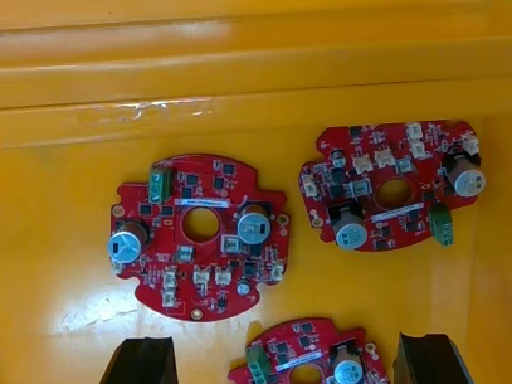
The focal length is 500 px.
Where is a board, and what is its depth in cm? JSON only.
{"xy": [252, 238], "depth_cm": 24.1}
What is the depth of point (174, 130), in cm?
17.9
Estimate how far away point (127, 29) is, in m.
0.223
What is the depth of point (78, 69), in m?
0.172
